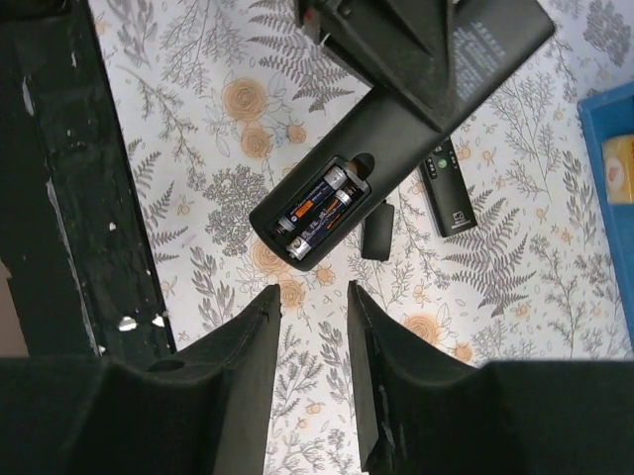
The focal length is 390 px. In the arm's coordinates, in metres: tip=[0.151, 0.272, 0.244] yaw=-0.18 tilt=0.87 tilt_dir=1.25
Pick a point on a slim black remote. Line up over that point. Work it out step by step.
Slim black remote: at (443, 180)
Where the gripper would land: (295, 274)
Gap right in the picture: about 0.160 m
Gap up in the picture: about 0.075 m
Picture right, in the arm's axes = (cos(yaw), sin(yaw)) = (cos(-0.18), sin(-0.18)) = (0.984, -0.179)
Picture up, in the arm's axes = (-sin(yaw), cos(yaw)) = (0.179, 0.984)
Move = gap right * picture right + gap up * picture up = 0.160 * (0.984, -0.179) + 0.075 * (0.179, 0.984) = (0.171, 0.045) m
New position = tip + move = (0.151, 0.272) + (0.171, 0.045) = (0.322, 0.317) m
Length of the move = sqrt(0.171^2 + 0.045^2) = 0.177 m
Lined up already (within 0.02 m)? 0.177 >= 0.02, so no
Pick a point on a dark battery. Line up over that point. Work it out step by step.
Dark battery: at (344, 198)
Where the gripper would land: (295, 274)
Gap right in the picture: about 0.023 m
Gap up in the picture: about 0.041 m
Picture right, in the arm's axes = (cos(yaw), sin(yaw)) = (cos(-0.18), sin(-0.18)) = (0.984, -0.179)
Picture up, in the arm's axes = (-sin(yaw), cos(yaw)) = (0.179, 0.984)
Move = gap right * picture right + gap up * picture up = 0.023 * (0.984, -0.179) + 0.041 * (0.179, 0.984) = (0.030, 0.036) m
New position = tip + move = (0.151, 0.272) + (0.030, 0.036) = (0.181, 0.308) m
Length of the move = sqrt(0.030^2 + 0.036^2) = 0.047 m
Lined up already (within 0.02 m)? 0.047 >= 0.02, so no
